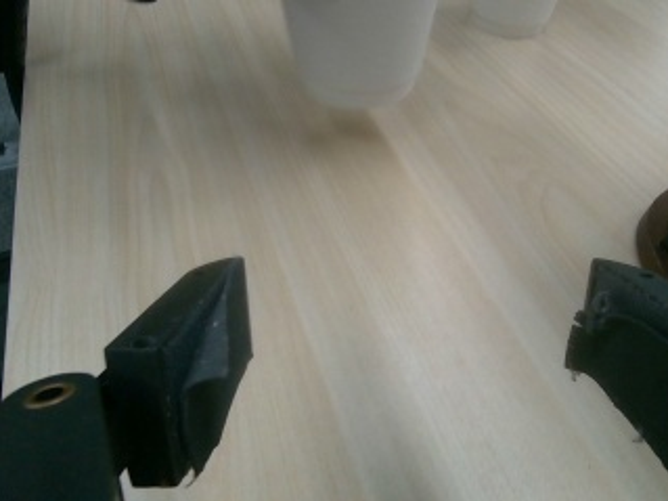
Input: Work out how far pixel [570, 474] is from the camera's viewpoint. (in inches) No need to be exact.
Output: Approximately 6 inches
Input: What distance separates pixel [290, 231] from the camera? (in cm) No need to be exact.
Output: Approximately 22 centimeters
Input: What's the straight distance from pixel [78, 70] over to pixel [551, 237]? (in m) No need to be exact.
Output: Approximately 0.30 meters
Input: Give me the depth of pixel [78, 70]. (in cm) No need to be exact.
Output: Approximately 29 centimeters
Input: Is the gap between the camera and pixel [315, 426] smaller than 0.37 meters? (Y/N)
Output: Y
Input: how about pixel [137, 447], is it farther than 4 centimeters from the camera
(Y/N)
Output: Y
